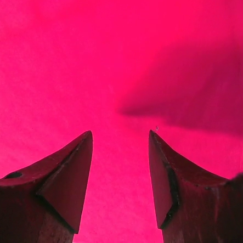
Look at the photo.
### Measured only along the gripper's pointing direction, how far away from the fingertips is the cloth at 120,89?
1.2 inches

